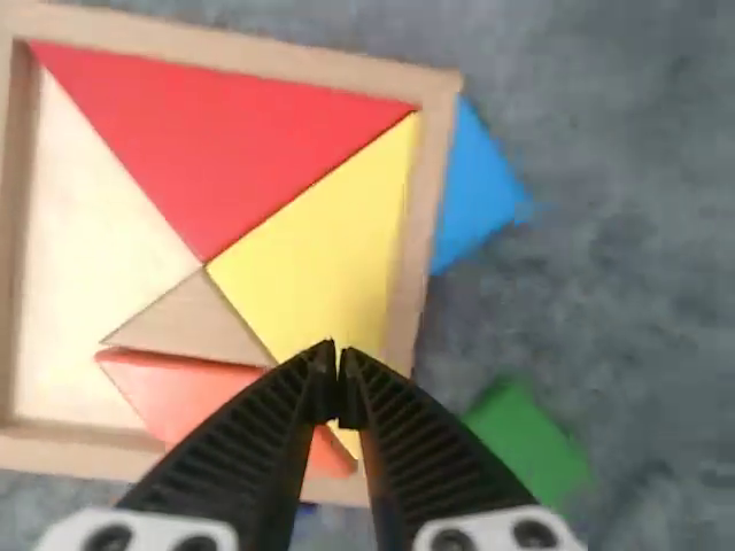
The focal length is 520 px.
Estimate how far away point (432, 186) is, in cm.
13.7
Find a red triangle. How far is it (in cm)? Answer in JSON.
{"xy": [221, 148], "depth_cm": 13.5}
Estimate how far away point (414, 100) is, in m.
0.14
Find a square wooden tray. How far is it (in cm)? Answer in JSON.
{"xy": [64, 425], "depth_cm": 14.7}
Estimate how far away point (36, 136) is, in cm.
13.9
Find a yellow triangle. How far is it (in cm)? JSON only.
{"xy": [307, 278], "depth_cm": 13.9}
